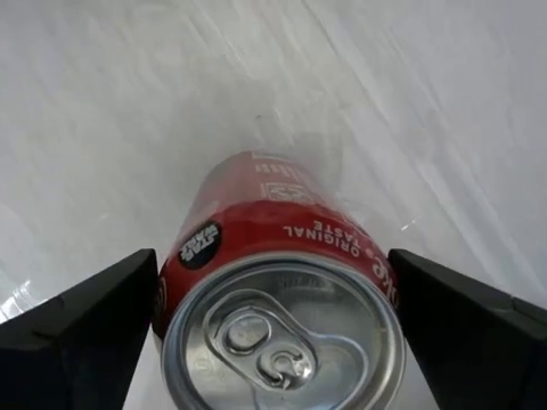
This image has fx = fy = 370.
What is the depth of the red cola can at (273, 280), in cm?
9.0
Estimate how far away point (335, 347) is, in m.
0.088
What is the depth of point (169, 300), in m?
0.086
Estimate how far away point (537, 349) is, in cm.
6.3
